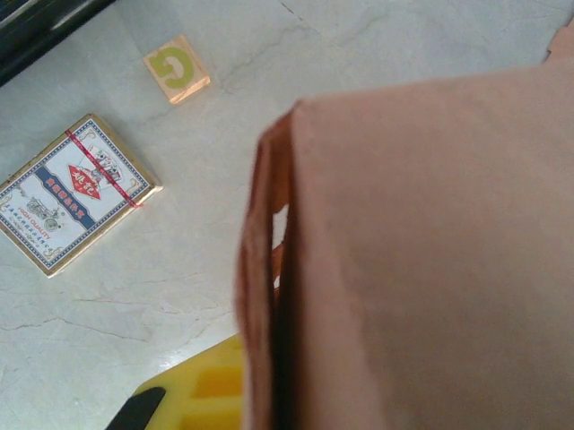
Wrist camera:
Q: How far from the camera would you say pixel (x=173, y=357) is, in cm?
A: Around 24.7 centimeters.
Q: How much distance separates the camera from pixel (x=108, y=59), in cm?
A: Somewhere near 22.3 centimeters.
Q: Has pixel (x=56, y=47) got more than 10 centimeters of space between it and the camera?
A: yes
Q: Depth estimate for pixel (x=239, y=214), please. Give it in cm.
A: It's roughly 24.2 centimeters from the lens.
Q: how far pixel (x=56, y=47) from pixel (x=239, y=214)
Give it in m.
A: Somewhere around 0.156 meters.
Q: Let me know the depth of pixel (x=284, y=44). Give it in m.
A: That's 0.235 meters.
